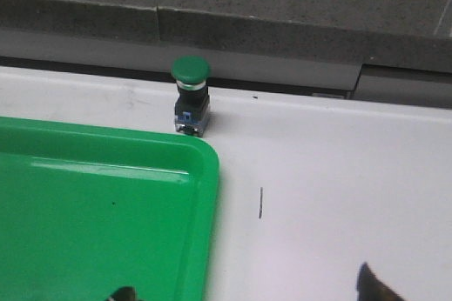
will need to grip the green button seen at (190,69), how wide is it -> Best guess: 1.4 inches.
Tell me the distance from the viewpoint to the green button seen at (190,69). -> Approximately 16.4 inches.
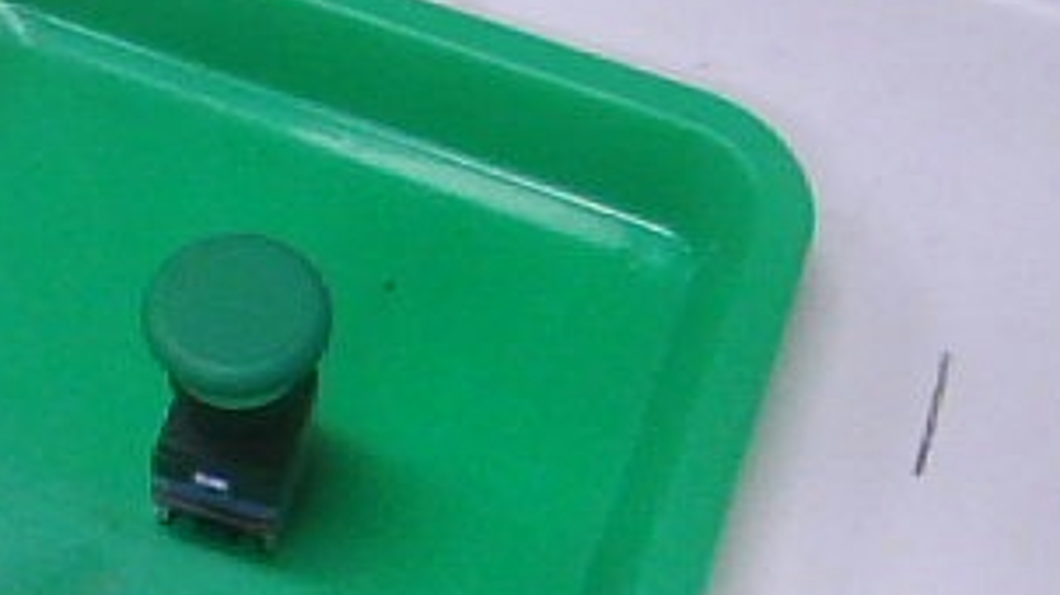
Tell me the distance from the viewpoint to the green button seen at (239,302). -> Approximately 13.3 inches.
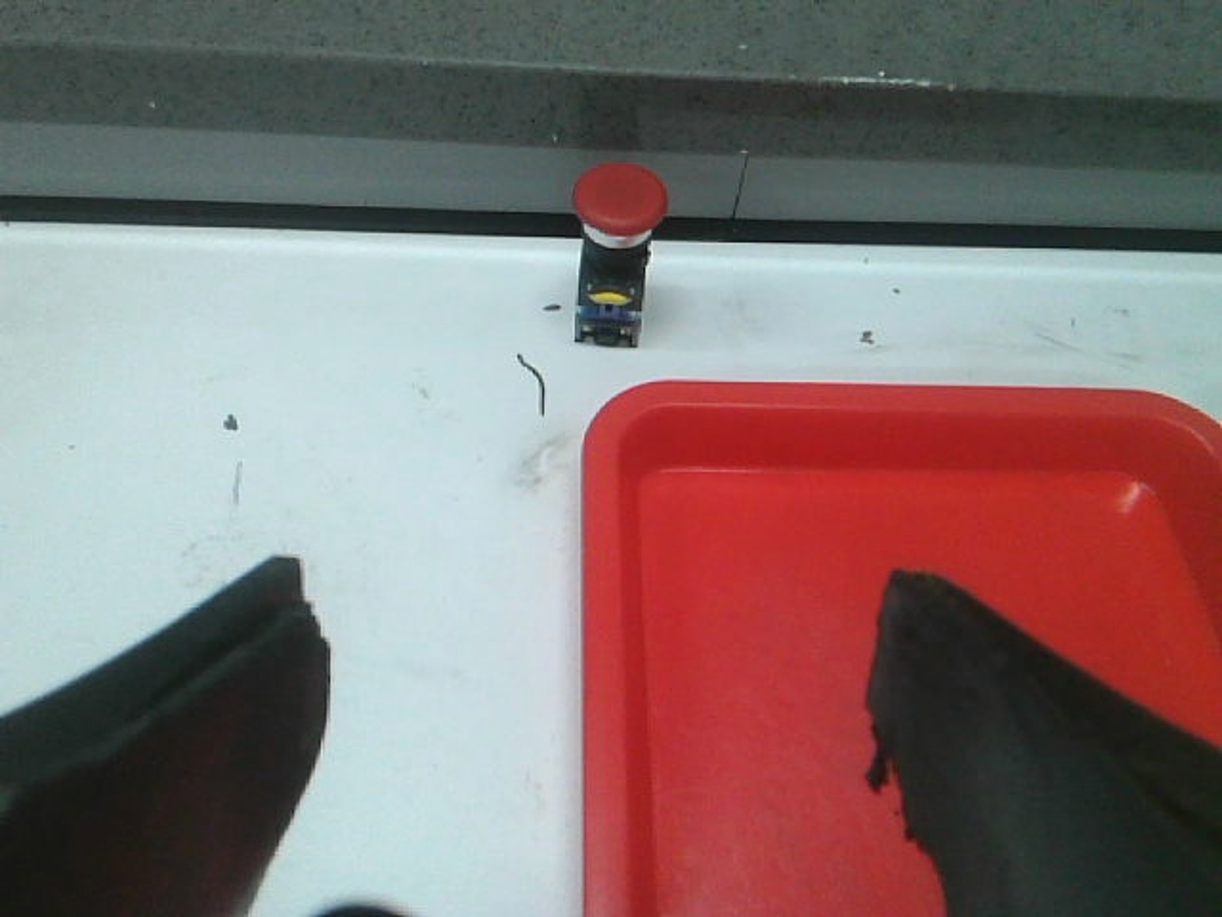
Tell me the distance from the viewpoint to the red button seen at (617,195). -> Approximately 14.6 inches.
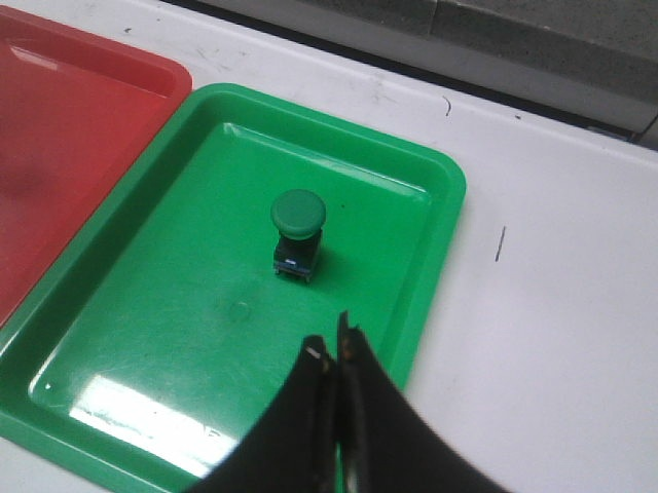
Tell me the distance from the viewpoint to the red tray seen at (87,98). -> Approximately 19.2 inches.
